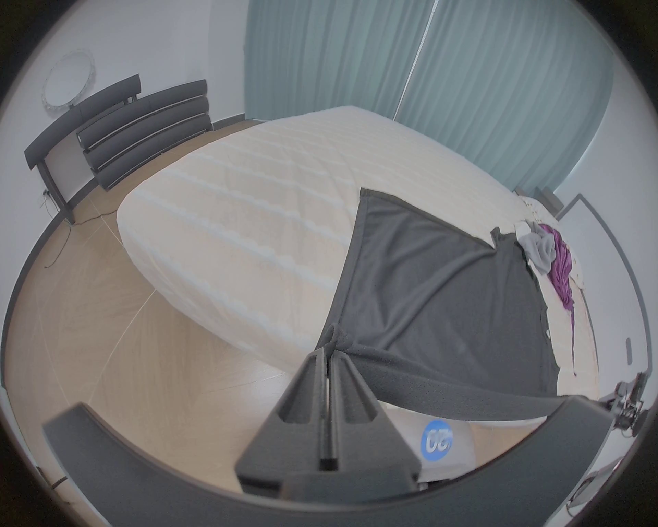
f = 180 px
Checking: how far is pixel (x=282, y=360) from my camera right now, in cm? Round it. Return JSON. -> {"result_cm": 23}
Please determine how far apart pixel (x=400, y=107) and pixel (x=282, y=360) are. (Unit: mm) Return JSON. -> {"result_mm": 1846}
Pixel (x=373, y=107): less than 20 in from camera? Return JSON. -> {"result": false}
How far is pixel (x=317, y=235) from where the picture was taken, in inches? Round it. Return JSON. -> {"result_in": 10}
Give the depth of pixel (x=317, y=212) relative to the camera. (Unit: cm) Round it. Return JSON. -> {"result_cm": 28}
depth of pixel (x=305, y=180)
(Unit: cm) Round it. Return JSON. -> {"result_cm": 33}
